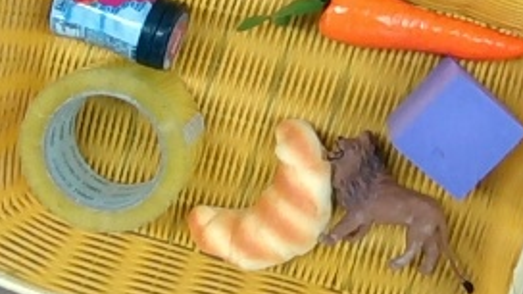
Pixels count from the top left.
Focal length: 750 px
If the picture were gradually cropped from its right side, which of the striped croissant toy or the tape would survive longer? The tape.
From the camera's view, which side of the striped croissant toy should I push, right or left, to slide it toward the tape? Right.
